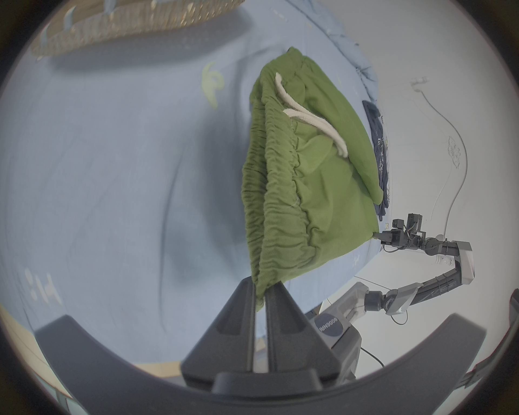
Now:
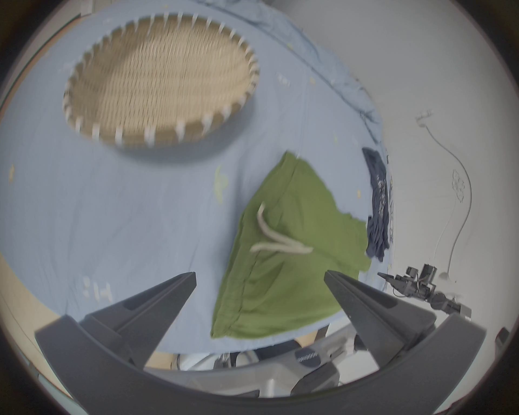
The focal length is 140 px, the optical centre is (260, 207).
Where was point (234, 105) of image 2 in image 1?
moved
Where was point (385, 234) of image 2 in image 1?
[385, 192]
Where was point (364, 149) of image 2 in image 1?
[364, 102]
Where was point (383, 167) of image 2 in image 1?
[380, 126]
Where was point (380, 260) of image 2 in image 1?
[380, 219]
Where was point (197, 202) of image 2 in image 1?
[173, 106]
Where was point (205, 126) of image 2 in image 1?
moved
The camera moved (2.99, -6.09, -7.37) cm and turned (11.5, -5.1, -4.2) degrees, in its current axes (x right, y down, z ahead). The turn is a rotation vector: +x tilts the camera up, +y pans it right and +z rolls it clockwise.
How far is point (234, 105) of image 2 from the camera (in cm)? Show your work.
In image 1: it moved, so can't triangulate
Estimated depth ≈ 13.2 cm
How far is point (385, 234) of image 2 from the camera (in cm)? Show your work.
In image 1: (385, 192)
Lens distortion: too large to triangulate
Estimated depth ≈ 61.5 cm
